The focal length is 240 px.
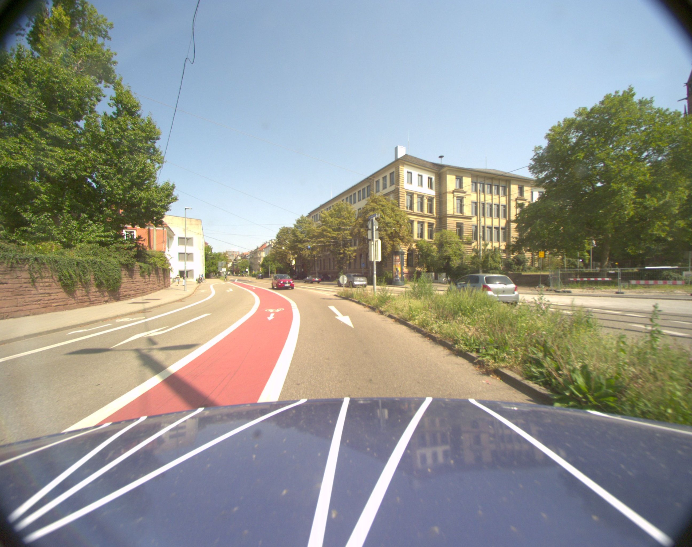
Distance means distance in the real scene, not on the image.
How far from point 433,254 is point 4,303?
40.7 m

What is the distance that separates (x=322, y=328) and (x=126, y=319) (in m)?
9.49

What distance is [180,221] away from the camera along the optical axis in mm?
51159

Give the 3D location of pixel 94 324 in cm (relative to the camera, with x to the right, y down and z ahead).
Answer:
(-956, 180, 917)

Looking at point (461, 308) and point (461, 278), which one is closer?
point (461, 308)

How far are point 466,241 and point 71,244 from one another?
40.4 meters

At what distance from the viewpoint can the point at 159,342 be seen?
260 inches

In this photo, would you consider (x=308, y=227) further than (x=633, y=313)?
Yes

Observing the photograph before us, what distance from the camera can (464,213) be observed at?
42.2 meters

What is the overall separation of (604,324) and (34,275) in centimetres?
2114

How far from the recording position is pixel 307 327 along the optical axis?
7737 millimetres

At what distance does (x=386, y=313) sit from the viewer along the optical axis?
8575 mm

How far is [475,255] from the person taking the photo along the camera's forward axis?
102 feet

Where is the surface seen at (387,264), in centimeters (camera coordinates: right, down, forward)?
(681, -206, 4092)

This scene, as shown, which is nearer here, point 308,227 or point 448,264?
point 448,264

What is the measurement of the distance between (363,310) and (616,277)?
3637 cm

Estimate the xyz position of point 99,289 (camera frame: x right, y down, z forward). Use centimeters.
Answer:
(-1336, 72, 1309)

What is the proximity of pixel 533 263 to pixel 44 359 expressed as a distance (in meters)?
63.6

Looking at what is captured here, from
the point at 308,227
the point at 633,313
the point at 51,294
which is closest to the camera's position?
the point at 633,313

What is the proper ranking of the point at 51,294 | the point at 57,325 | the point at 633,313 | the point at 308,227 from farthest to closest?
the point at 308,227 → the point at 51,294 → the point at 633,313 → the point at 57,325

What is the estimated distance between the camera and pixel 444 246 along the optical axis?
36.0m

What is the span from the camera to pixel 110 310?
12278 mm

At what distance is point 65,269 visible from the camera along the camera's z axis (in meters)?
10.9
